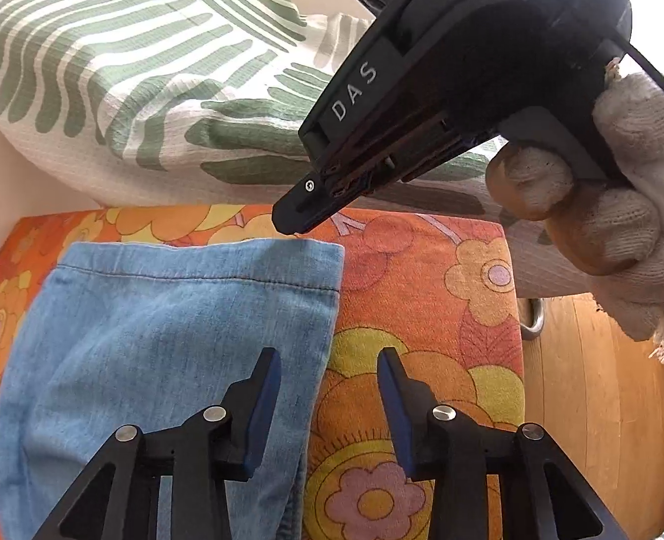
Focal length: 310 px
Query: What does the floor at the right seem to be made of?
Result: Wood.
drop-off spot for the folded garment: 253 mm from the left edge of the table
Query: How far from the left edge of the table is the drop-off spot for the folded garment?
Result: The drop-off spot is given as 253 mm from the left edge of the table.
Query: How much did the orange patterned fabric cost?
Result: I can't tell its price from the photo.
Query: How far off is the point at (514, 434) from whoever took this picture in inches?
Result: 2.7 in
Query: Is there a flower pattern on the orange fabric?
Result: Yes, there is.
